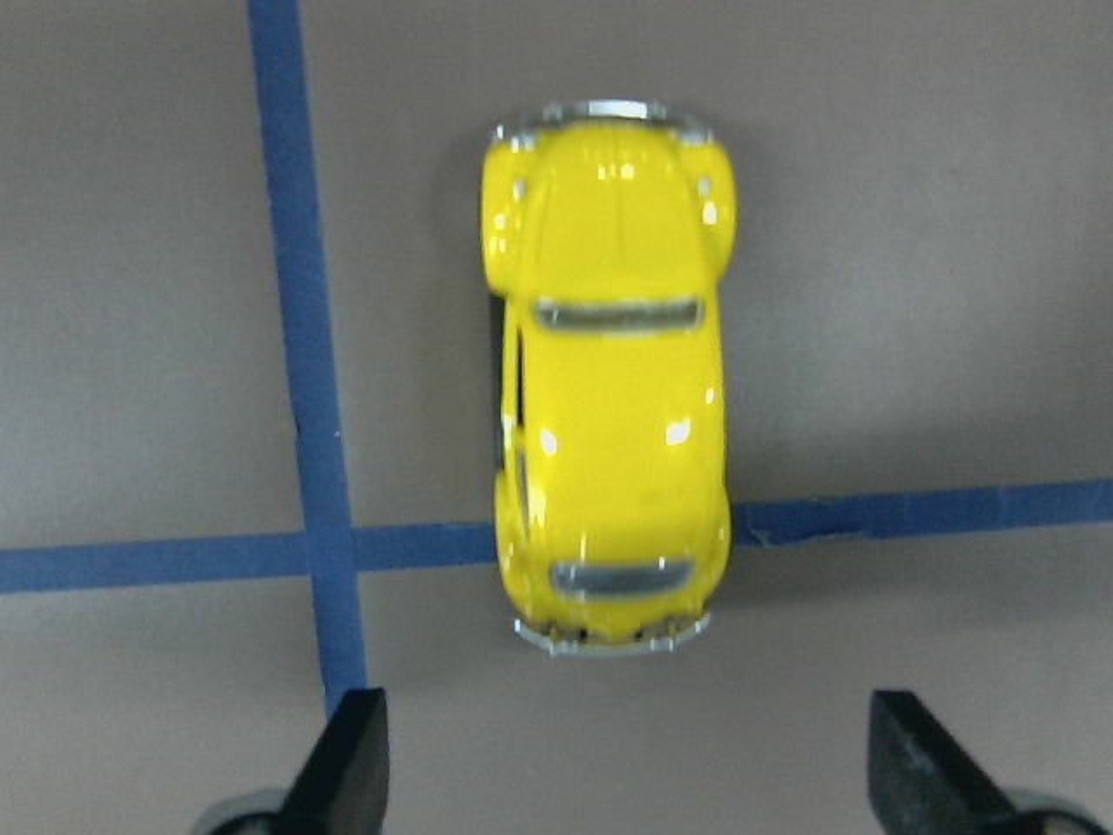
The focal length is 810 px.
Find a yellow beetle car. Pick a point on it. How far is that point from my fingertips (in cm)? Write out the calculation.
Where the fingertips would meet: at (623, 710), depth: about 16.0 cm
Yellow beetle car: at (609, 195), depth: about 13.2 cm
Ahead = object depth - fingertip depth = 13.2 - 16.0 = -2.8 cm
Right of the fingertips: about -0.5 cm
Down from the fingertips: about -9.4 cm
Straight-line distance = sqrt(ahead^2 + right^2 + down^2) = sqrt((-2.8)^2 + (-0.5)^2 + (-9.4)^2) = 9.8 cm
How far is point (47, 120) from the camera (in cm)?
15.9
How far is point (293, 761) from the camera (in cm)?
18.2
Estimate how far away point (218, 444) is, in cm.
17.0
